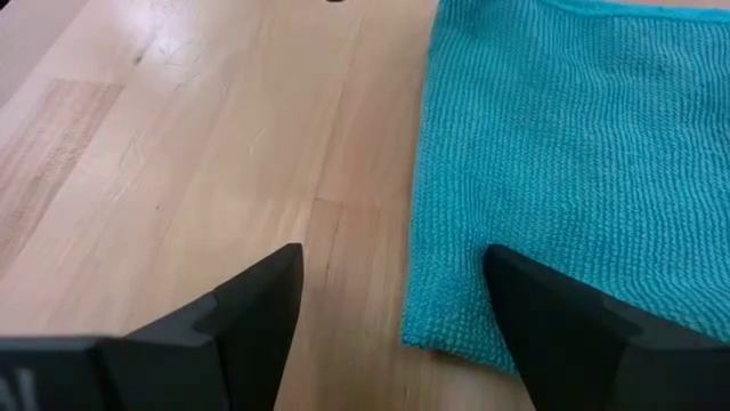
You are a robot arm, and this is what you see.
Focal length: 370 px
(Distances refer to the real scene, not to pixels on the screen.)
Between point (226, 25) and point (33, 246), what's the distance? 0.114 m
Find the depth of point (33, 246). 0.121 m
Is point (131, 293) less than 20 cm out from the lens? Yes
